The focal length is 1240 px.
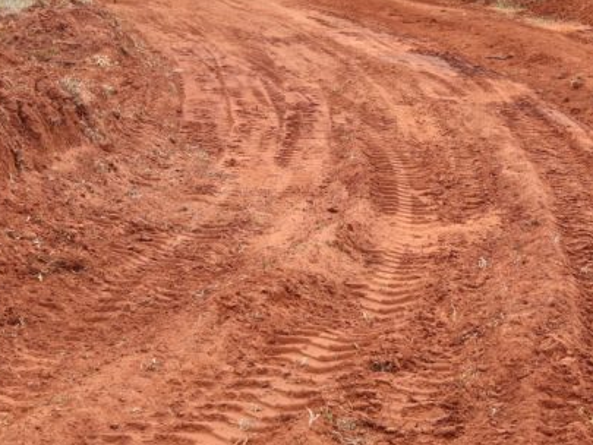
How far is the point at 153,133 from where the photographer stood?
36.3 feet

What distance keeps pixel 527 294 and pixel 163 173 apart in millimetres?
3839

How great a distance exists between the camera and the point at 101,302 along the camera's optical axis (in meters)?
7.17

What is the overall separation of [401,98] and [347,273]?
216 inches

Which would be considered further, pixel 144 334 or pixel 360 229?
pixel 360 229

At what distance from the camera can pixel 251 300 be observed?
7.04 meters

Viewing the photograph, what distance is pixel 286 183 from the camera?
9.63m

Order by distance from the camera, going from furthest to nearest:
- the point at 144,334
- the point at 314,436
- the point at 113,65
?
1. the point at 113,65
2. the point at 144,334
3. the point at 314,436

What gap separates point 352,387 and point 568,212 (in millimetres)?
3290

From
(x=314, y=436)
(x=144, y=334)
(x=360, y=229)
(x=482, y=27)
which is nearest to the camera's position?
(x=314, y=436)

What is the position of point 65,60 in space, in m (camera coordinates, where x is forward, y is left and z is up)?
(12.66, 2.29, 1.62)

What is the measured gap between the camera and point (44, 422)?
5618mm

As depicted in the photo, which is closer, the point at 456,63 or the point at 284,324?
the point at 284,324

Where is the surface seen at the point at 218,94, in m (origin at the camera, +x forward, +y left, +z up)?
(13.08, 0.80, 1.34)

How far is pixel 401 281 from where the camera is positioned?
24.7 feet

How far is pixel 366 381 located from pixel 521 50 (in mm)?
10125

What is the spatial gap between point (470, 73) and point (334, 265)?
274 inches

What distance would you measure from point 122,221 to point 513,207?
9.00ft

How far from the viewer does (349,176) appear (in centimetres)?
984

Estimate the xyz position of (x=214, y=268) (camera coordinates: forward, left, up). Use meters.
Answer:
(7.68, 0.49, -0.28)

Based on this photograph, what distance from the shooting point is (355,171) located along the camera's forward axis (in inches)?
392

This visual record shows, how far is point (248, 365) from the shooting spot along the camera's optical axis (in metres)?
6.25

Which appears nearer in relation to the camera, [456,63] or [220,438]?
[220,438]
